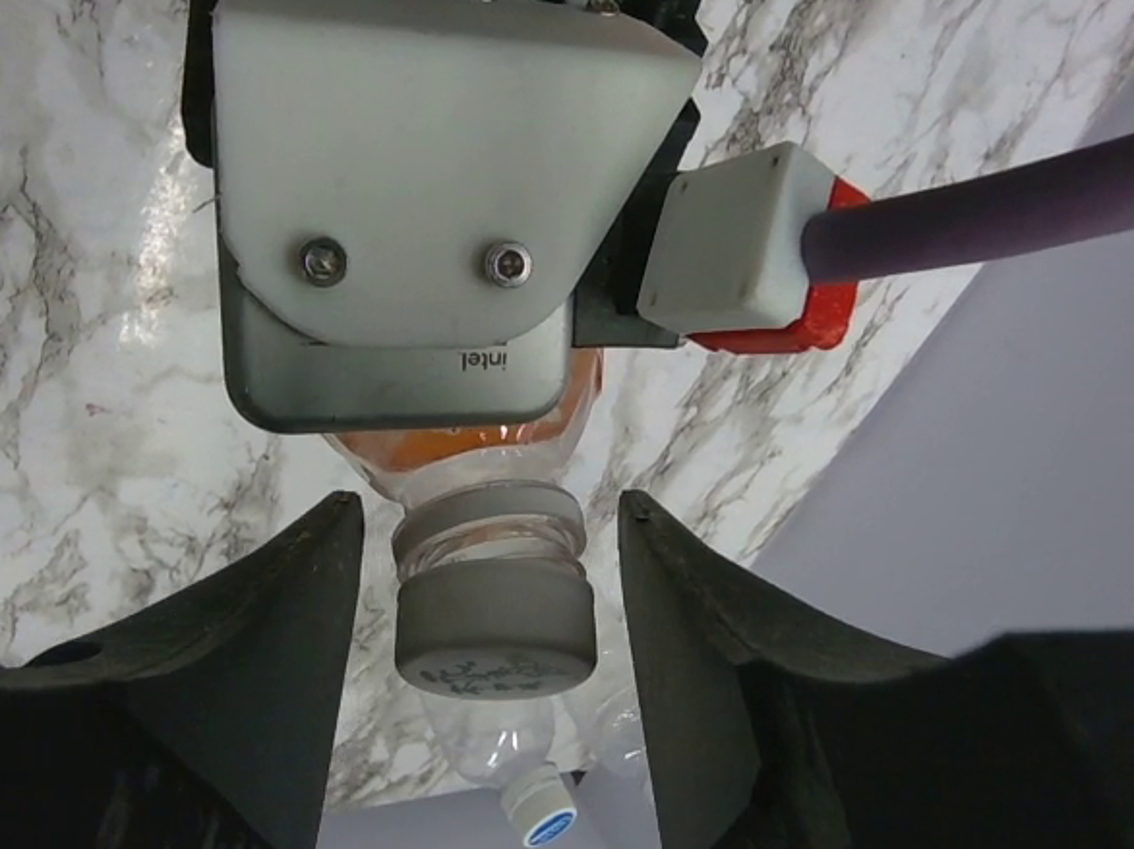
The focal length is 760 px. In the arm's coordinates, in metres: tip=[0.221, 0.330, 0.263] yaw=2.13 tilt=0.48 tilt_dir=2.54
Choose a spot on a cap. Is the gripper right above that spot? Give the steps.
Cap: at (538, 805)
Where the gripper would land: (251, 119)
Error right in the image ≈ 0.034 m
Error up in the image ≈ -0.263 m
Image right, in the arm's axes = (cos(yaw), sin(yaw)) = (cos(2.13), sin(2.13)) = (-0.531, 0.848)
Image up, in the arm's axes = (-sin(yaw), cos(yaw)) = (-0.848, -0.531)
Move = error right · image right + error up · image up = 0.034 · (-0.531, 0.848) + (-0.263) · (-0.848, -0.531) = (0.205, 0.168) m
Target = tip + move = (0.221, 0.330) + (0.205, 0.168) = (0.426, 0.498) m
Distance to move = √(0.205² + 0.168²) = 0.265 m
Lined up (within 0.02 m)? 0.265 ≥ 0.02, so no
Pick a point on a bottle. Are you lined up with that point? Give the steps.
Bottle: at (496, 741)
Where the gripper would land: (251, 119)
Error right in the image ≈ 0.030 m
Error up in the image ≈ -0.269 m
Image right, in the arm's axes = (cos(yaw), sin(yaw)) = (cos(2.13), sin(2.13)) = (-0.531, 0.848)
Image up, in the arm's axes = (-sin(yaw), cos(yaw)) = (-0.848, -0.531)
Move = error right · image right + error up · image up = 0.030 · (-0.531, 0.848) + (-0.269) · (-0.848, -0.531) = (0.212, 0.168) m
Target = tip + move = (0.221, 0.330) + (0.212, 0.168) = (0.433, 0.498) m
Distance to move = √(0.212² + 0.168²) = 0.270 m
Lined up (within 0.02 m)? 0.270 ≥ 0.02, so no
